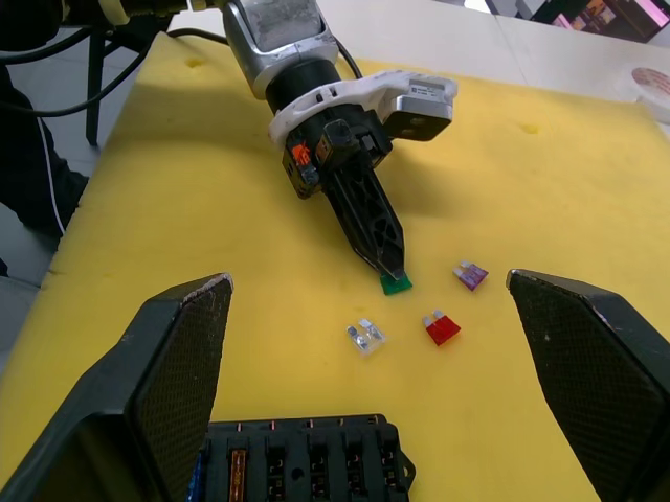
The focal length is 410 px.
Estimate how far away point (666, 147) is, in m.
0.437
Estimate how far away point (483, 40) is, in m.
0.507
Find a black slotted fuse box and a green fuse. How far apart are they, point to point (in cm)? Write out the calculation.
Black slotted fuse box: pixel (304, 458), depth ≈ 17.0 cm
Green fuse: pixel (395, 282), depth ≈ 25.5 cm
Offset in the image plane ≈ 8.3 cm
Depth offset = 25.5 - 17.0 = 8.5 cm
Straight-line distance = √(offset in the image plane² + depth offset²) = √(8.3² + 8.5²) = 11.9 cm
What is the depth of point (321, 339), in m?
0.229
